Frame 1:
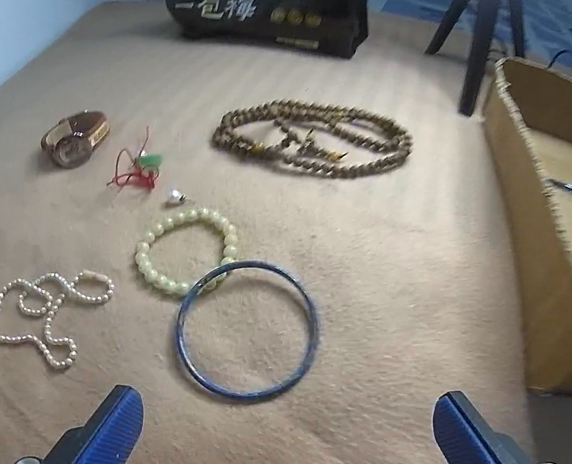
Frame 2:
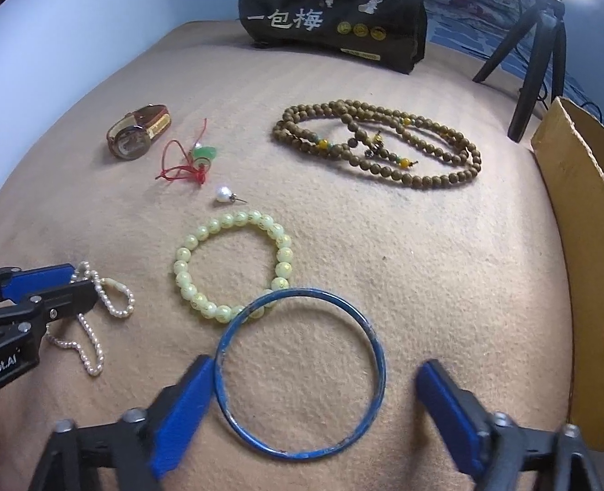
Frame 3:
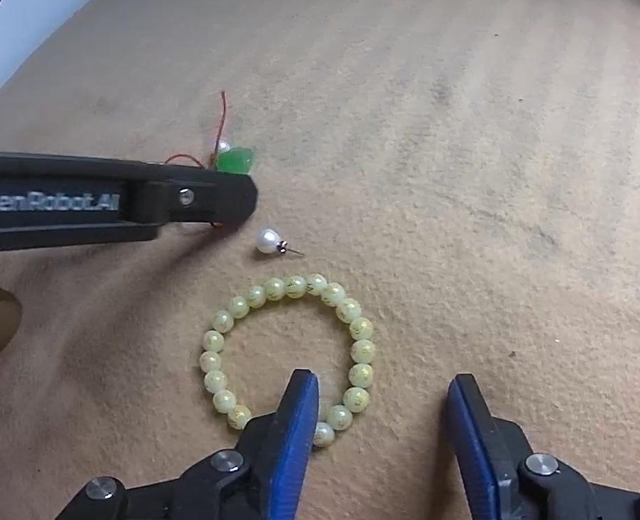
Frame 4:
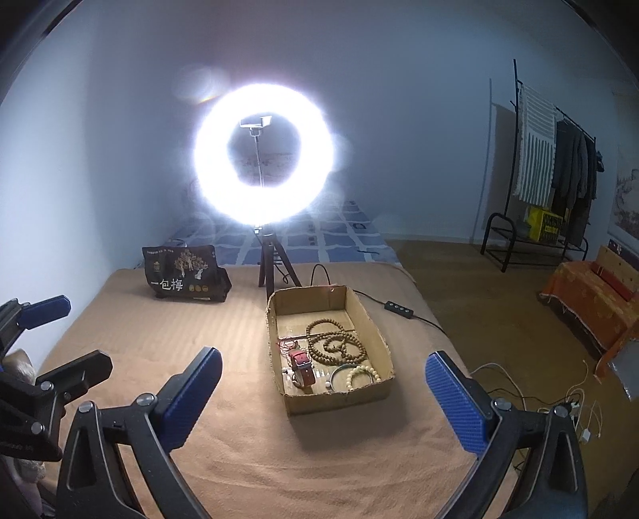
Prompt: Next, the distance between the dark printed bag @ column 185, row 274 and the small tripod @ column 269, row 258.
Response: 0.229 metres

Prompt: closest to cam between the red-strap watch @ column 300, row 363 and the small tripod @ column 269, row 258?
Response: the red-strap watch

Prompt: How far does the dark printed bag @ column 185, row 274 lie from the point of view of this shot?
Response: 0.546 metres

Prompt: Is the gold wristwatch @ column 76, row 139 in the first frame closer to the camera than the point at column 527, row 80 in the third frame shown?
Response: no

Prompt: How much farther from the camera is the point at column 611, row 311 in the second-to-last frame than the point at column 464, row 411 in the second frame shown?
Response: 0.052 metres

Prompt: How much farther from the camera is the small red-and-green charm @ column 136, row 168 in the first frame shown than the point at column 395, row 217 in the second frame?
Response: 0.122 metres

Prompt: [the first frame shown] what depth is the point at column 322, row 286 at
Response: 0.199 metres

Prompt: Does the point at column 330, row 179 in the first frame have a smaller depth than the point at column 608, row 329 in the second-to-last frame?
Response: no

